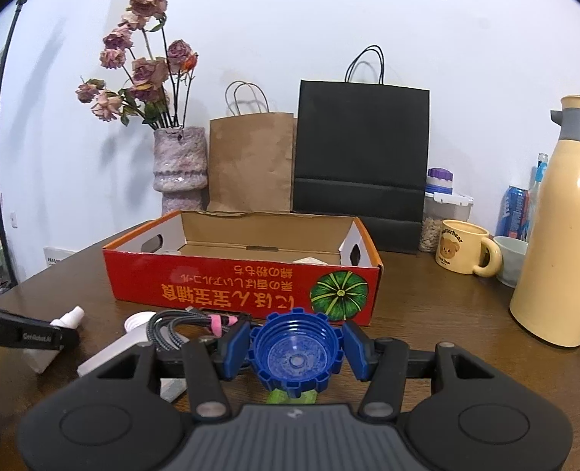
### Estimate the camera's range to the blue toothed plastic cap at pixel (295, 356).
12.9 cm

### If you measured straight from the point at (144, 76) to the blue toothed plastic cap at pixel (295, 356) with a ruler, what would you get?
57.1 cm

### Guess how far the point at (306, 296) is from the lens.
28.1 cm

